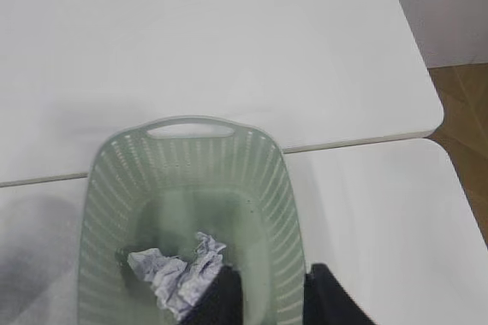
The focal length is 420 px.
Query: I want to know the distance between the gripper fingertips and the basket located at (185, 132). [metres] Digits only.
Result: 0.25
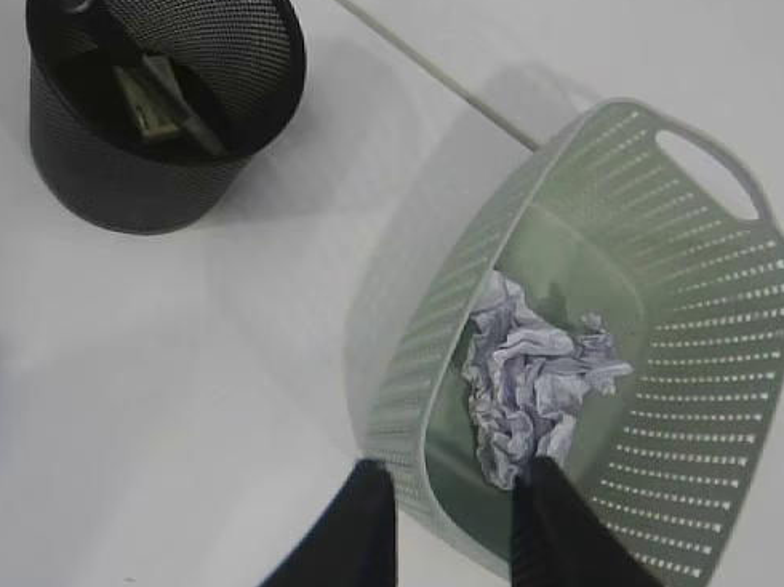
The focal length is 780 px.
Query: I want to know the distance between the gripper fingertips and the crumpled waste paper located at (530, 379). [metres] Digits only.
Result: 0.24
